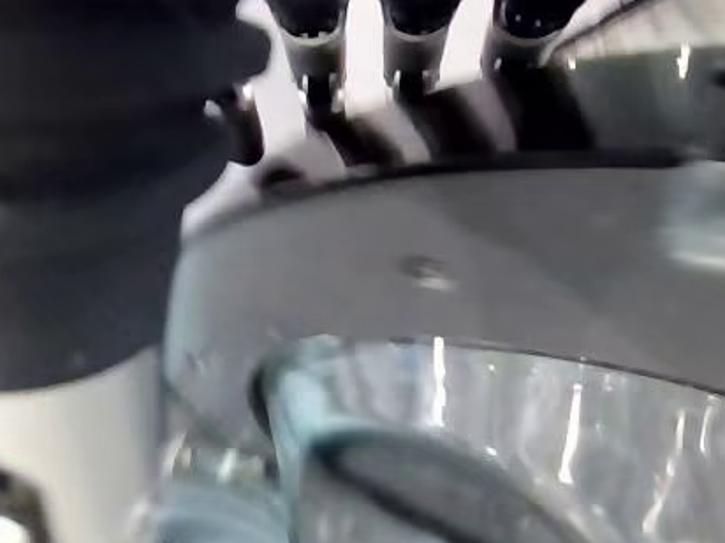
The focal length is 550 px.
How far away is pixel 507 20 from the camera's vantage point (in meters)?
0.113

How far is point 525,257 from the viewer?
0.115 m

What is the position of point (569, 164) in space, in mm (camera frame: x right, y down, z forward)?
(38, -19, 98)

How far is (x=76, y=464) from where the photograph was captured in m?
0.083

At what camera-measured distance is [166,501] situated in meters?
0.330

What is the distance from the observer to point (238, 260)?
0.494ft

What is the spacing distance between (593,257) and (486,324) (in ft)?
0.113

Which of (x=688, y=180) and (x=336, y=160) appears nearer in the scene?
(x=688, y=180)

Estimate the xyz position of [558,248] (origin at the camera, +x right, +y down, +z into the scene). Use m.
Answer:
(0.040, -0.005, 0.110)

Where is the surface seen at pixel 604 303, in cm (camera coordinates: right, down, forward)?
(5.3, 0.7, 11.6)

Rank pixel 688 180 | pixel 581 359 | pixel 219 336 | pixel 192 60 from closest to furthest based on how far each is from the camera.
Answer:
1. pixel 192 60
2. pixel 688 180
3. pixel 581 359
4. pixel 219 336

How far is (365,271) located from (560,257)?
48mm

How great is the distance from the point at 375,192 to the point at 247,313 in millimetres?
72

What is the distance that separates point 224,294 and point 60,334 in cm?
9.6

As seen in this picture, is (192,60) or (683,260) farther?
(683,260)

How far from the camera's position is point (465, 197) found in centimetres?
11.0

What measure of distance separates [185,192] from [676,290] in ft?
0.304

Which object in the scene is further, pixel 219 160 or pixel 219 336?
pixel 219 336

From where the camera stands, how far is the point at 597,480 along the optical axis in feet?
0.719

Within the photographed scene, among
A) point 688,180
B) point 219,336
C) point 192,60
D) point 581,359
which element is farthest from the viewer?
point 219,336

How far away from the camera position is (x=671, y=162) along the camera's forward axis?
0.299 ft

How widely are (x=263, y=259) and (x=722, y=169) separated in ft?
0.345

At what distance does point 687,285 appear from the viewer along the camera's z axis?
0.343 feet
